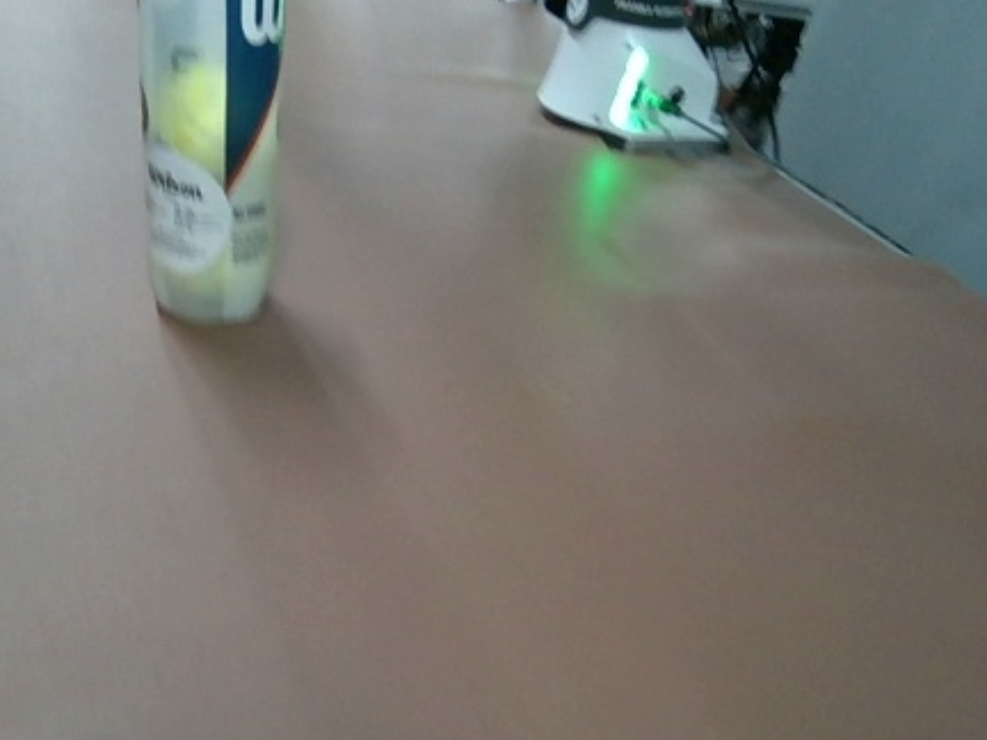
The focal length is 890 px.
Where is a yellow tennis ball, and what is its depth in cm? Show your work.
Location: (193, 103)
Edge pixels: (189, 67), (189, 156)
Size in pixels = 156 - 67 = 89 px
Physical size ≈ 4.3 cm
Depth = focal length · physical size / size in pixels = 890 · 4.3 / 89 = 43.0 cm
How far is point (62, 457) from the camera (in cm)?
41.7
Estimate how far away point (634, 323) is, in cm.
62.7
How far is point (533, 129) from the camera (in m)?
0.96
